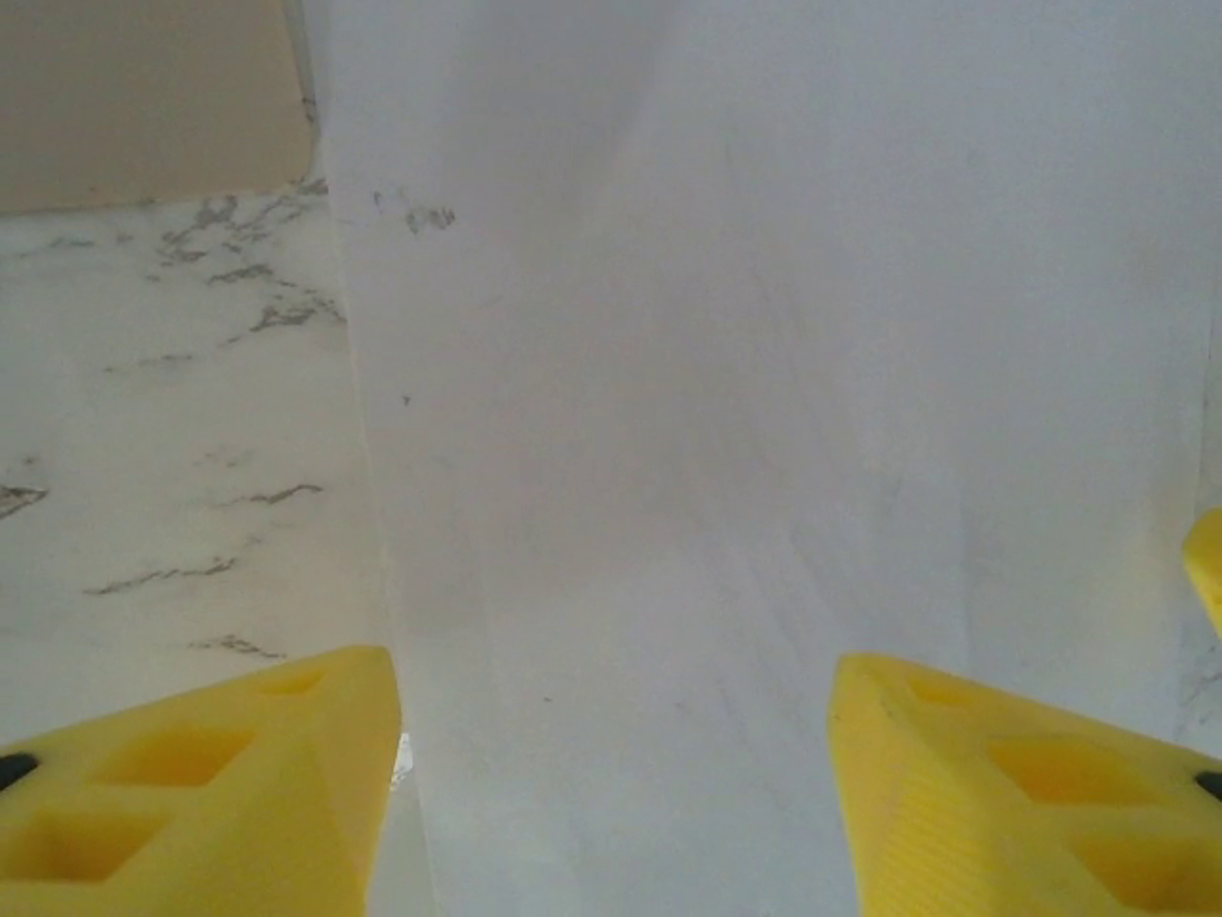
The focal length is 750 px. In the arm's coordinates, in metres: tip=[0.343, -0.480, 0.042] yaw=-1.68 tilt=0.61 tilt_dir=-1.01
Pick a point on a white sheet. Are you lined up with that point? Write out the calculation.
White sheet: pixel (764, 440)
Spot straight below the gripper: (538, 623)
Offset right in the picture ≈ 0.042 m
Offset up in the picture ≈ 0.027 m
Picture right, in the arm's axes = (cos(yaw), sin(yaw)) = (cos(-1.68), sin(-1.68)) = (-0.109, -0.994)
Picture up, in the arm's axes = (-sin(yaw), cos(yaw)) = (0.994, -0.109)
Move = offset right * picture right + offset up * picture up = 0.042 * (-0.109, -0.994) + 0.027 * (0.994, -0.109) = (0.022, -0.045) m
Goal = tip + move = (0.343, -0.480) + (0.022, -0.045) = (0.365, -0.525) m
Length of the move = sqrt(0.022^2 + (-0.045)^2) = 0.050 m
Lined up (within 0.02 m)? 0.050 >= 0.02, so no
